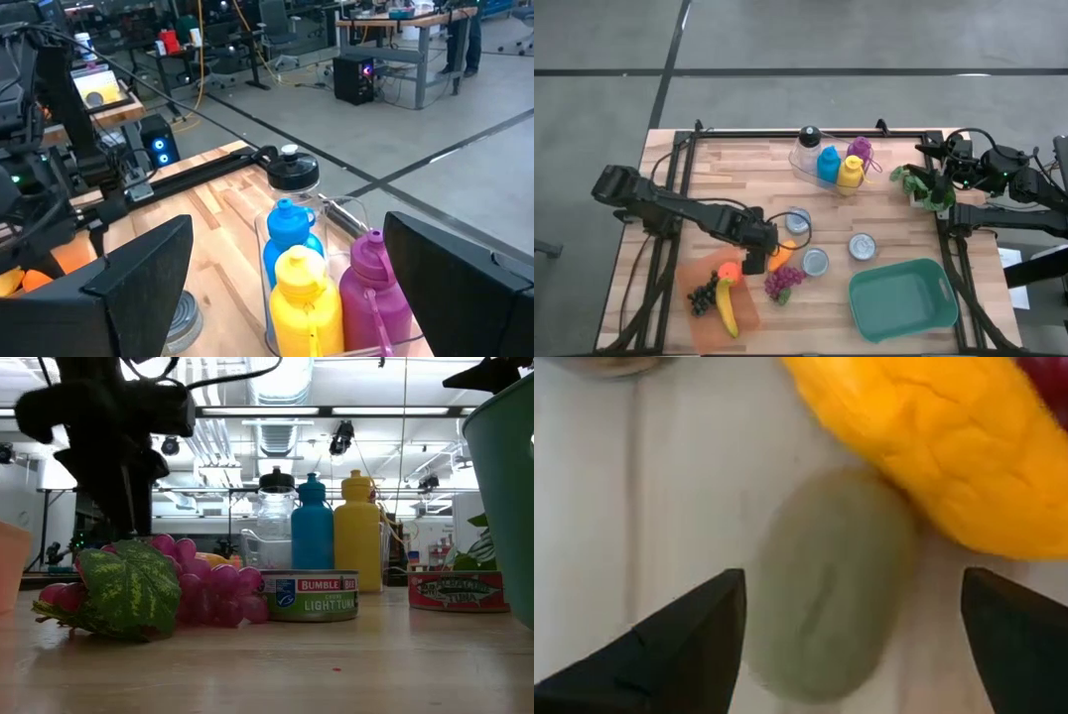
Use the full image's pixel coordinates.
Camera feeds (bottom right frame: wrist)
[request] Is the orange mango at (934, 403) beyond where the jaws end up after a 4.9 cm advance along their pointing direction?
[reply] No.
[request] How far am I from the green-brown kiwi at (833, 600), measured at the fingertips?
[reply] Estimated at 36 mm.
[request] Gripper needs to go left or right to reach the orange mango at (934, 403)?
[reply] Hmm, right.
